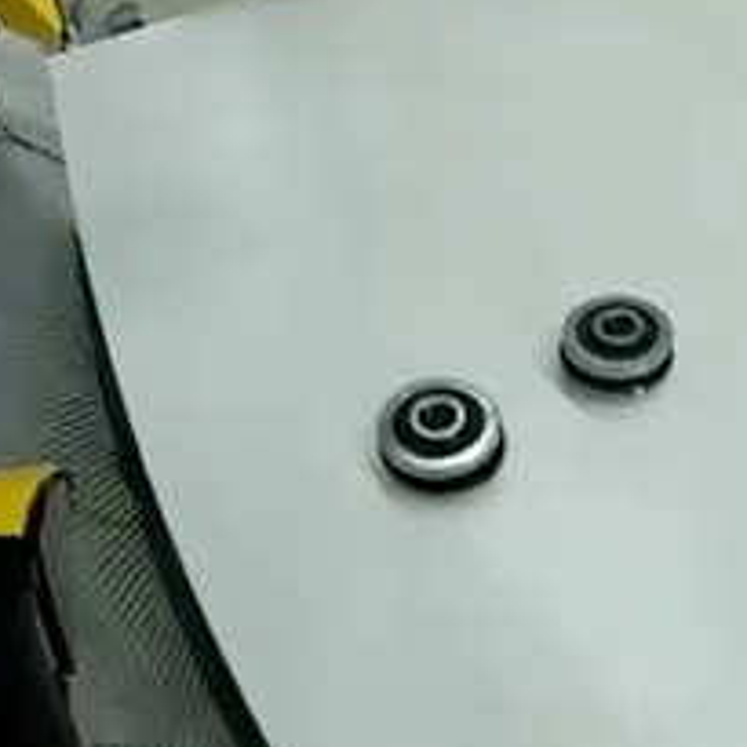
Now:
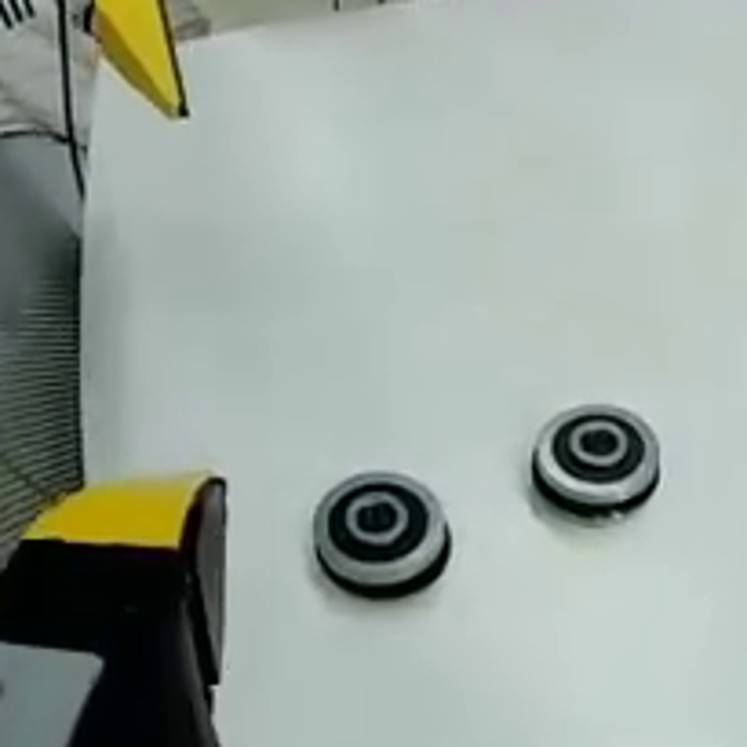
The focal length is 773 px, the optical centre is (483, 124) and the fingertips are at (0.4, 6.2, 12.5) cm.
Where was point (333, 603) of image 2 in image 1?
[399, 500]
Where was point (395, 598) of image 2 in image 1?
[458, 490]
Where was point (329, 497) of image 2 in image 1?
[391, 402]
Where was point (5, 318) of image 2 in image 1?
[21, 304]
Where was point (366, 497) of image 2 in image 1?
[425, 399]
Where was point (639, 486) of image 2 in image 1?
[657, 361]
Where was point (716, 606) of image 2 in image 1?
[745, 460]
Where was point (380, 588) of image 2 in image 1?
[445, 482]
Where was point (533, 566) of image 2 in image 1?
[573, 446]
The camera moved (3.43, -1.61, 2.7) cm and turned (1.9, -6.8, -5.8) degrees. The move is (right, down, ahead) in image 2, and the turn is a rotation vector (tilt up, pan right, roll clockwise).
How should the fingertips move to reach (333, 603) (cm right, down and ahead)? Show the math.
Same point in image 1: (399, 500)
Lens distortion: too large to triangulate
Depth by eye ≈ 20.5 cm
Right of the camera ≈ -4.7 cm
Down from the camera ≈ 15.0 cm
From the fingertips = (right, down, depth) - fingertips = (-4.7, 15.0, 20.5) - (0.4, 6.2, 12.5) = (-5.1, 8.8, 8.0) cm
Between the fingers? no
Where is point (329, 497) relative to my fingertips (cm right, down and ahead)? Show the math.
Same point in image 1: (391, 402)
Lens distortion: large, but it mostly cancels out here
With the camera's turn undone = (391, 402) rotated by (-1.9, 6.8, 5.8) degrees = (454, 422)
Parallax in x = 454 - 329 = 125 px
Pixels from centre = 454 - 483 = -29 px
Depth = (focal length * move right - pixels from centre * move ahead) / parallax = (773 * 3.43 - (-29) * 2.7) / 125 = (2651.39 - (-78.3)) / 125 = 2729.69 / 125 = 21.8 cm
Right of the camera ≈ -4.8 cm
Down from the camera ≈ 11.6 cm
From the fingertips = (right, down, depth) - fingertips = (-4.8, 11.6, 21.8) - (0.4, 6.2, 12.5) = (-5.2, 5.4, 9.3) cm
Between the fingers? no
